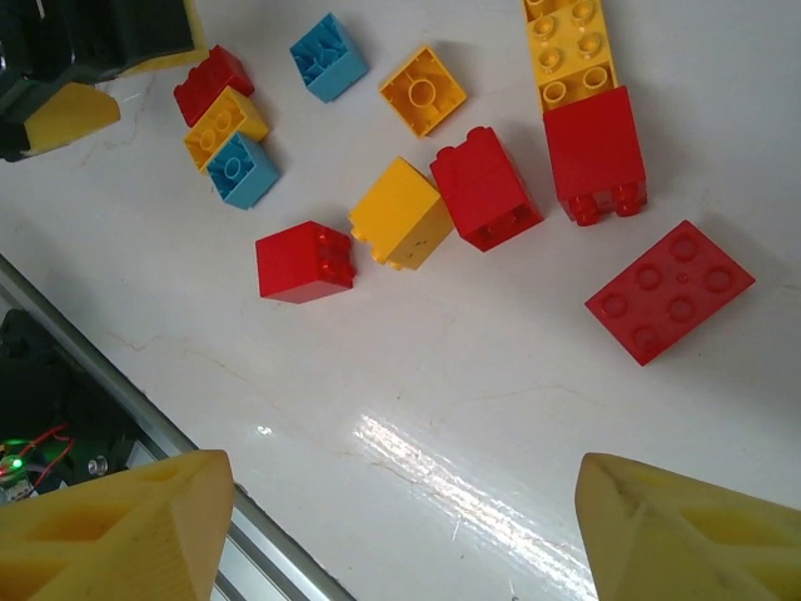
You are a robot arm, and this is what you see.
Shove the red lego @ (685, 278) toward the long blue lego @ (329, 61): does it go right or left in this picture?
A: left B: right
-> A
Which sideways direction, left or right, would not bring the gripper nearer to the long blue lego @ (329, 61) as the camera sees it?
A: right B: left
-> A
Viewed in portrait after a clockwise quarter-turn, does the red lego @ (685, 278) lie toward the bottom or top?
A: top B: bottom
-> B
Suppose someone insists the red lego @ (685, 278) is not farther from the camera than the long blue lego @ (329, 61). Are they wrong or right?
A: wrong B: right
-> B
